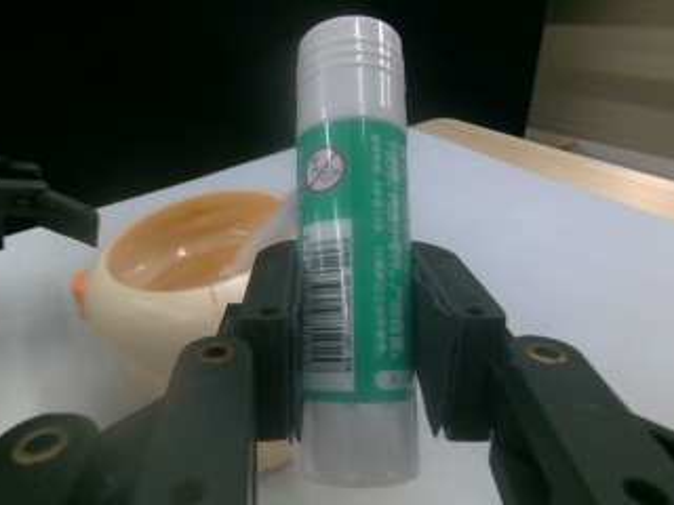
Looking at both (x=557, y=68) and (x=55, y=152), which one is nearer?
(x=55, y=152)

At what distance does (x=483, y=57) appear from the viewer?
3.610 ft

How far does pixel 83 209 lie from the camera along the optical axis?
0.259 m

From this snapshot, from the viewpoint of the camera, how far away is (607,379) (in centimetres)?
22.4

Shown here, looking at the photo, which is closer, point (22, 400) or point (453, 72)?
point (22, 400)

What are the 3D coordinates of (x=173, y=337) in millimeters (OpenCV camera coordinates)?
(-54, 28, 147)

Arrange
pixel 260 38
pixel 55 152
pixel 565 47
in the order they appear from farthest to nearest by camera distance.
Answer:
pixel 565 47, pixel 260 38, pixel 55 152

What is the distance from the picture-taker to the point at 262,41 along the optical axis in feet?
2.575

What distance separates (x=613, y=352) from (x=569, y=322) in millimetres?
26

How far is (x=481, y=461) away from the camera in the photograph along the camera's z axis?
0.196 meters

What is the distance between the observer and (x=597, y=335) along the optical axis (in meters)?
0.248

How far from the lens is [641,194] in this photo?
40.2cm

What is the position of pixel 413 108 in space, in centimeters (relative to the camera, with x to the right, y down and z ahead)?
(17.2, -32.6, 104.3)

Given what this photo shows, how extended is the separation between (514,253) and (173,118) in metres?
0.634

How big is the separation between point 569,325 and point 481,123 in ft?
3.395

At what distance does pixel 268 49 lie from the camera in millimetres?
797

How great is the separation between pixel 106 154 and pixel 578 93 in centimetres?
138.0
